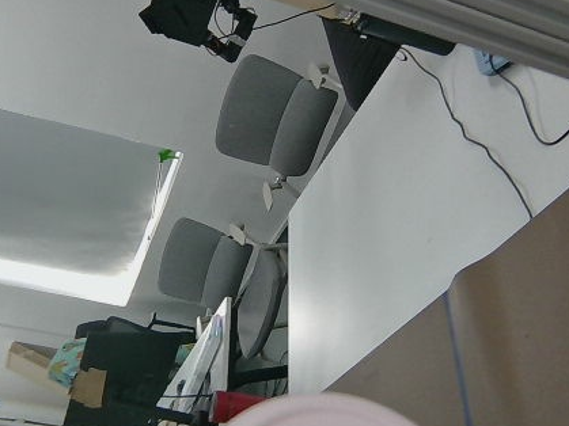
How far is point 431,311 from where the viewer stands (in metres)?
0.859

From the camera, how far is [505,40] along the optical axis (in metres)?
0.476

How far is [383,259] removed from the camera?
1.244 meters

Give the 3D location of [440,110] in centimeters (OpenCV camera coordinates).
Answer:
(28.4, -18.8, 115.4)

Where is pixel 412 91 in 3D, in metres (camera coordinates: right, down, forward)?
(0.259, -0.248, 1.281)

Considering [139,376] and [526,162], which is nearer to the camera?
[526,162]

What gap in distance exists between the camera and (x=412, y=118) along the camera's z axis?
4.120 ft

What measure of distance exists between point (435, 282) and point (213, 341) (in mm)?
1429

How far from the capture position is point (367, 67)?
5.076ft

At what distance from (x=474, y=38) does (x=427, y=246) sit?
0.670 meters

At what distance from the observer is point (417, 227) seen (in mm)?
1148

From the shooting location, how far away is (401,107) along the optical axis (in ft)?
4.279

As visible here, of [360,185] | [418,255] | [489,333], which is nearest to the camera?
[489,333]

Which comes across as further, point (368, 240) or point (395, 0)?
point (368, 240)

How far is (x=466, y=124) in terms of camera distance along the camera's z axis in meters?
1.069

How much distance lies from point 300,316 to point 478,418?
2.857 ft

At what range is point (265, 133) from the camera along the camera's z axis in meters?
2.594

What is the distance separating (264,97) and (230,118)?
165 mm

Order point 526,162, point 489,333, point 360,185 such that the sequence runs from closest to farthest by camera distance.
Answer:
point 489,333
point 526,162
point 360,185

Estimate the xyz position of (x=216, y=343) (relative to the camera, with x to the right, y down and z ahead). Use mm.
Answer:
(-249, 479, 2314)

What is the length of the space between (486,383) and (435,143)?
20.98 inches

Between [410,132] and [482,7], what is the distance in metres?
0.802

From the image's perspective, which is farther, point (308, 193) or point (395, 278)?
point (308, 193)
